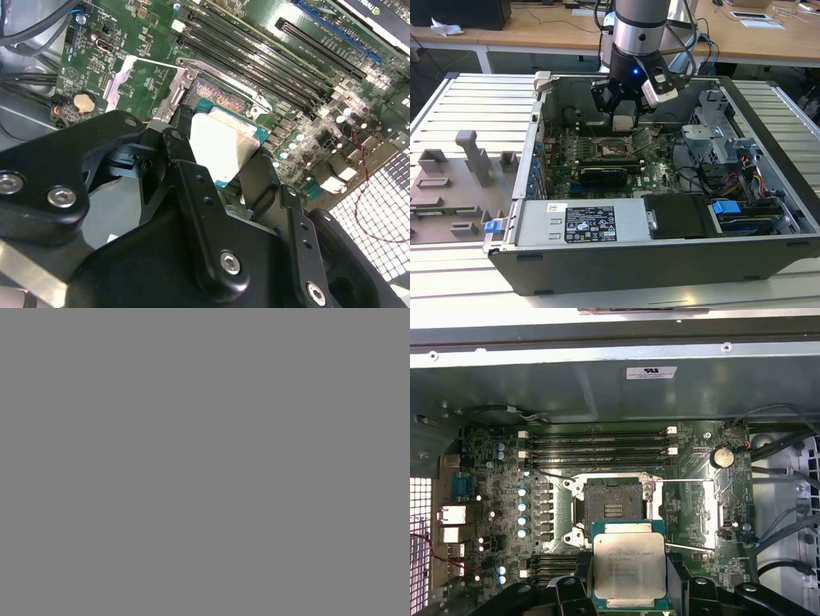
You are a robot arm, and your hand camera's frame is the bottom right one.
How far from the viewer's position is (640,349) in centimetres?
11.8

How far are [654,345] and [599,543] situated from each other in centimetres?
11.3

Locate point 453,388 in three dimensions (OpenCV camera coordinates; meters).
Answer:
(-0.103, -0.049, 0.162)

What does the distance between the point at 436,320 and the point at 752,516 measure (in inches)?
11.32

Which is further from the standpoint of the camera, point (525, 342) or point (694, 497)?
point (694, 497)

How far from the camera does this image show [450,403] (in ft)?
0.633

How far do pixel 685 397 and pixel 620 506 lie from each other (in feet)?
0.398

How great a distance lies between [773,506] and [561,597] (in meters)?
0.257

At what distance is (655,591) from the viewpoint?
15.0 centimetres

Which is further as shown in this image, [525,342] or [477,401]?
[477,401]

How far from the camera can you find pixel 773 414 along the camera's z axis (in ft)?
0.838

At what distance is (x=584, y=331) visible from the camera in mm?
118

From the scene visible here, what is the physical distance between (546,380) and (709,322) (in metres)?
0.100

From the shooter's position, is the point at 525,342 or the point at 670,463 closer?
the point at 525,342

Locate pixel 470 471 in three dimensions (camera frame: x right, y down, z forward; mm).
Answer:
(-149, 7, 265)

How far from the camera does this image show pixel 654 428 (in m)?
0.263

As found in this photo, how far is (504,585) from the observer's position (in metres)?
0.255

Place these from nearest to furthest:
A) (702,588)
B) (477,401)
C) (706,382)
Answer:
(702,588), (706,382), (477,401)

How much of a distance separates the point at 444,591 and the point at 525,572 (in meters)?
0.075

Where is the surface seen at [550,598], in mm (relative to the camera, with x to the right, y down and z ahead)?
(-26, 55, 105)

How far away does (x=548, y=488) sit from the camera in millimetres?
259

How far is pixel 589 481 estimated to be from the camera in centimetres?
26.1

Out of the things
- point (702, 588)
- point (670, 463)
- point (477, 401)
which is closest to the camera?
point (702, 588)
